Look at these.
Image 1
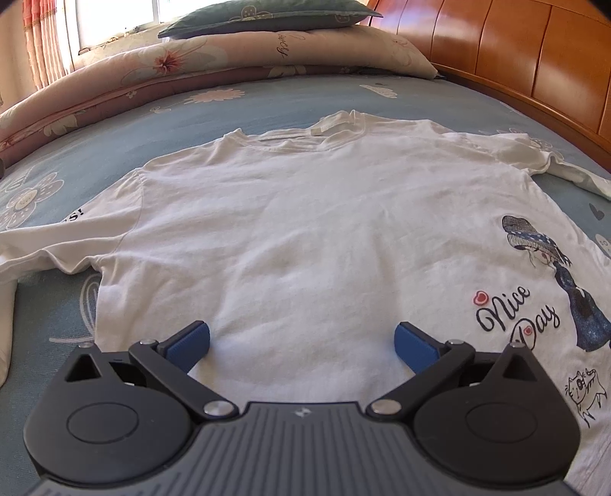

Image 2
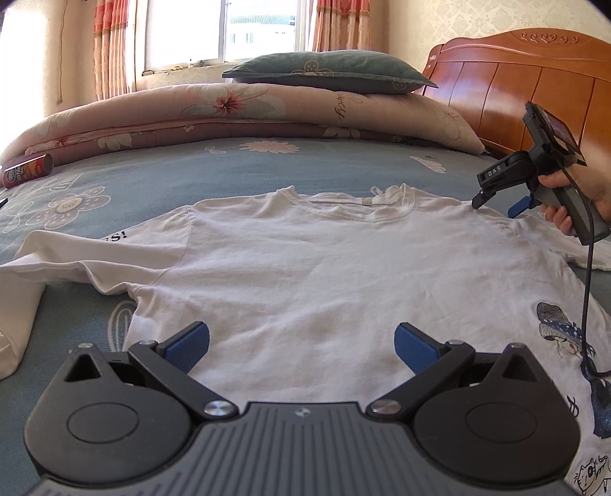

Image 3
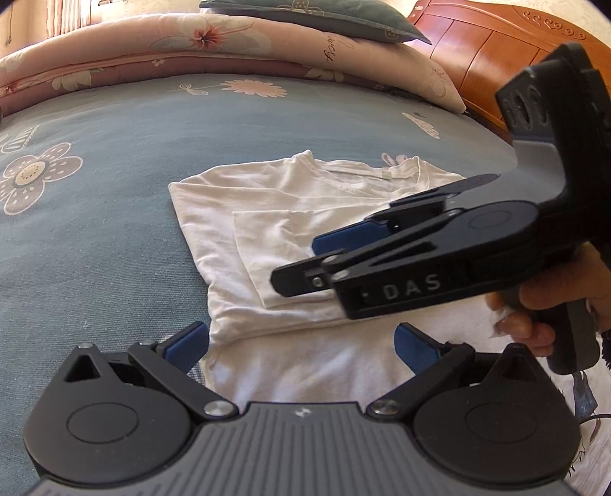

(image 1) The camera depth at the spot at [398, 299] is 0.162 m.
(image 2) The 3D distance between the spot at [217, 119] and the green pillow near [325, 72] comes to 0.389 m.
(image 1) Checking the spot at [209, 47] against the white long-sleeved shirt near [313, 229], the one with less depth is the white long-sleeved shirt near [313, 229].
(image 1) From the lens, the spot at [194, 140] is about 0.354 m away.
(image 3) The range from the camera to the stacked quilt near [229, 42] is 0.543 m.
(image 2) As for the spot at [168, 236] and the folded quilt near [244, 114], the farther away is the folded quilt near [244, 114].
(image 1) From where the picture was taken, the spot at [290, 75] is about 0.747 m away.
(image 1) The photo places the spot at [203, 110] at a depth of 0.476 m.
